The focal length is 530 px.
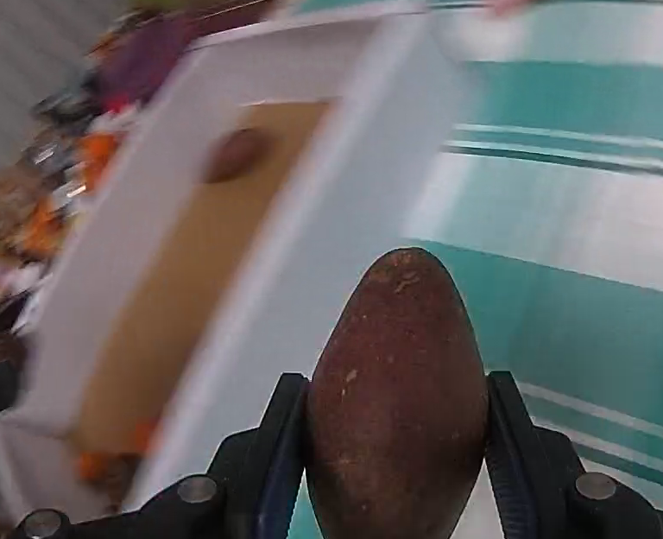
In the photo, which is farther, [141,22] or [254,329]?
[141,22]

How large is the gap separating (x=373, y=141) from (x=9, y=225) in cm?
124.7

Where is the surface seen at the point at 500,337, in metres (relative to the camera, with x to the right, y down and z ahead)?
(0.100, 0.041, 0.303)

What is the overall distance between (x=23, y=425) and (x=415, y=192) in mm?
467

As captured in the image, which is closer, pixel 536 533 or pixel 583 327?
pixel 536 533

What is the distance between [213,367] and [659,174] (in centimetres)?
29.1

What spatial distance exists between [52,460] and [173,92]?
1.332 ft

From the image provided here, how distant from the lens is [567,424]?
0.837ft

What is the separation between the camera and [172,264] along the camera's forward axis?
541mm

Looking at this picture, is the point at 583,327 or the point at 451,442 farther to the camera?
the point at 583,327

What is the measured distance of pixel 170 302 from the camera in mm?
511

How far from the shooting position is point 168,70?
1.099 meters

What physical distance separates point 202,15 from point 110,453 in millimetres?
1040

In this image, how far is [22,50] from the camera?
7.905 feet

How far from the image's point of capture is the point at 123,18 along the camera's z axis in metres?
1.341

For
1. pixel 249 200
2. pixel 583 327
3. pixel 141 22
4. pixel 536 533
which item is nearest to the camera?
pixel 536 533

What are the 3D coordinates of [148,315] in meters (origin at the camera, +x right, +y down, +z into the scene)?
(-0.189, 0.048, 0.525)

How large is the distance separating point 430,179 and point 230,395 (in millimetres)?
205

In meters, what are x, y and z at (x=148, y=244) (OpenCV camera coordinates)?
(-0.201, -0.026, 0.558)

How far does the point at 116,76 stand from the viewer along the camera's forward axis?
50.31 inches

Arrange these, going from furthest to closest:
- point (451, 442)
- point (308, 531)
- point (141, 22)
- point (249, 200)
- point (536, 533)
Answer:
point (141, 22) > point (249, 200) > point (308, 531) > point (451, 442) > point (536, 533)

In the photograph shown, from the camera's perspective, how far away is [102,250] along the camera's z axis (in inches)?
20.56

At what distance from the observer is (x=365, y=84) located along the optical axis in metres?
0.324
